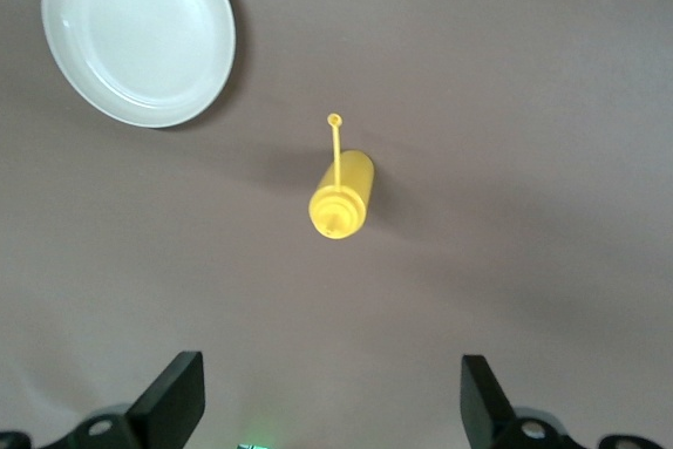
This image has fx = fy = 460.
How far is it, along the gripper's heading, from the fingertips to the yellow squeeze bottle? Answer in cm. Roughly is fine. Reply in plain English.
=> The yellow squeeze bottle lies ahead of the gripper tips, along the gripper axis, by 21 cm.
To center the gripper's aim on the yellow squeeze bottle, which vertical direction in the camera picture? Reply in plain English.
=> In the camera picture, the vertical way to aim at the yellow squeeze bottle is up.
